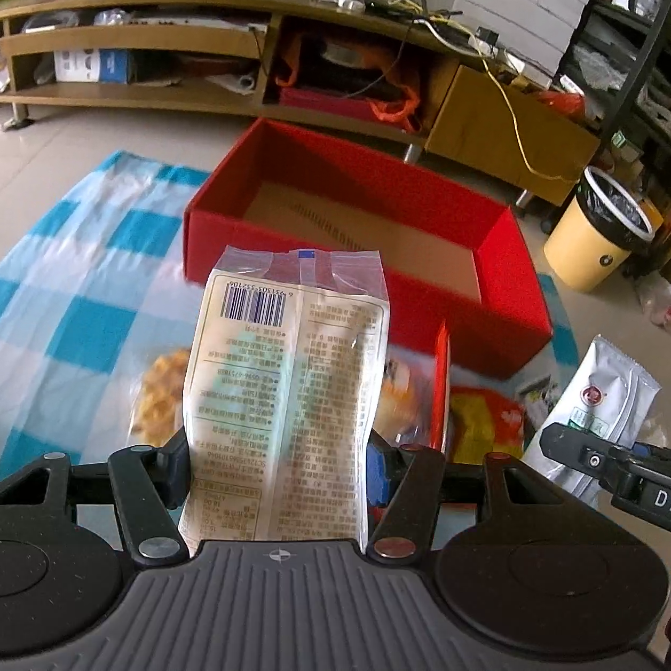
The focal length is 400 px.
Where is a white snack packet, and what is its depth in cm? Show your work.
Pixel: (287, 356)
Opposite edges: (184, 398), (376, 405)
Span in the image = sqrt((376 - 184)^2 + (405 - 398)^2) = 192 px
Actual span ≈ 6.3 cm
Distance = focal length * actual span / span in the image = 400 * 6.3 / 192 = 13.1 cm
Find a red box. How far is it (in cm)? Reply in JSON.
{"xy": [498, 325], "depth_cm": 25.8}
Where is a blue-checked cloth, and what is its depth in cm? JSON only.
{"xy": [41, 365], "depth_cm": 24.6}
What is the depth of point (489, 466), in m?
0.088
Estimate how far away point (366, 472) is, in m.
0.118
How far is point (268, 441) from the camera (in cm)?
12.2
